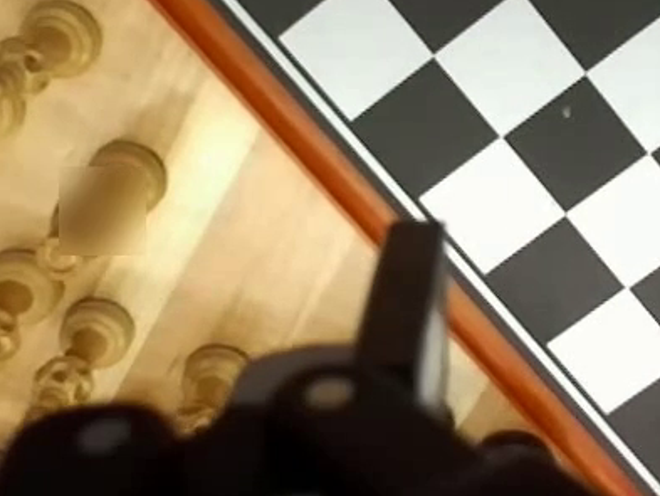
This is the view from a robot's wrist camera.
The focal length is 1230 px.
What's the 3D distance the spot at pixel [225, 421] to the spot at pixel [12, 71]? Roughly 13.0 inches in a straight line.
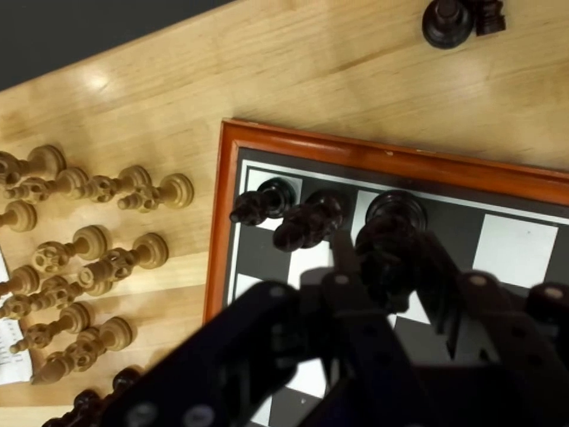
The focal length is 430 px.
What's the 3D distance the spot at pixel [246, 213] to the red-framed checkered chessboard at [295, 141]? Roughly 3.1 inches in a straight line.
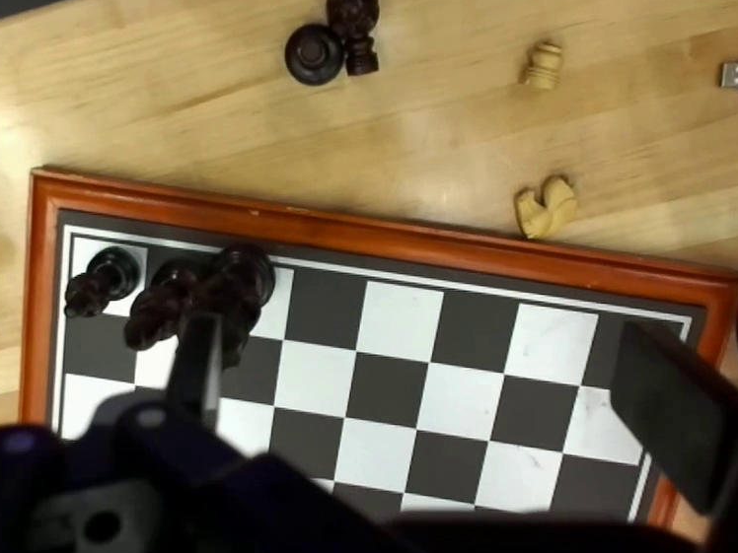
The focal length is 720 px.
What's the 3D distance the spot at pixel [621, 259] to the wooden table at [207, 107]? Roughly 9.1 inches in a straight line.
